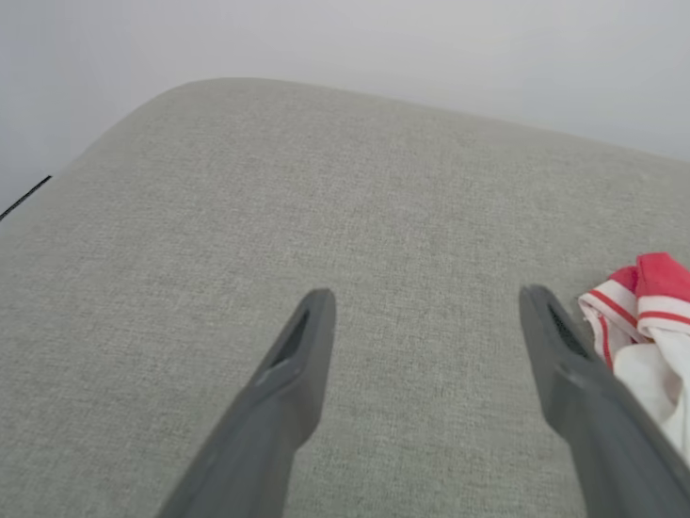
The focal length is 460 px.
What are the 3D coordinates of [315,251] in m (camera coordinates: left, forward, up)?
(0.016, 0.261, 0.005)

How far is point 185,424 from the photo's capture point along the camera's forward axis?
0.201 meters

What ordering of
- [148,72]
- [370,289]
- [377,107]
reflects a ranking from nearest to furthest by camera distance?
[370,289] < [377,107] < [148,72]

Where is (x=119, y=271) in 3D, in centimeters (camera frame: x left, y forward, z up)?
(11.4, 25.7, -0.6)

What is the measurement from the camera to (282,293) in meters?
0.242

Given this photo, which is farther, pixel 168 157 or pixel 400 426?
pixel 168 157

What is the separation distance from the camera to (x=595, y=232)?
0.867 feet

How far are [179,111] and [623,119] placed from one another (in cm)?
49.0

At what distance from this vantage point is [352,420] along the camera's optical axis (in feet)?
0.644

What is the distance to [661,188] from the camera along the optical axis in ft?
0.957

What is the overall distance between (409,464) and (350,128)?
24.7 cm

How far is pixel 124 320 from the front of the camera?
237mm

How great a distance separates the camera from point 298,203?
0.289m

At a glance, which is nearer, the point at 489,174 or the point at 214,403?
the point at 214,403

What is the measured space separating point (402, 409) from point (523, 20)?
0.453 meters

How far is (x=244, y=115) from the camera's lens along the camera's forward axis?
1.194ft

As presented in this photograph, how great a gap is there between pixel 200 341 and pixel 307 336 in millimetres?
150

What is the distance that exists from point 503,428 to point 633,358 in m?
0.077

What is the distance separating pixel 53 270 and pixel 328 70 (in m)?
0.403

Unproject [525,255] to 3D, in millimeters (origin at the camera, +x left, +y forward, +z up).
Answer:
(-103, 254, 2)

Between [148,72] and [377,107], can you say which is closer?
[377,107]

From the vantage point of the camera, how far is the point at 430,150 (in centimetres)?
32.9

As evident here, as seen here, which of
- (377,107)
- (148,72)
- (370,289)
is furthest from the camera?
(148,72)
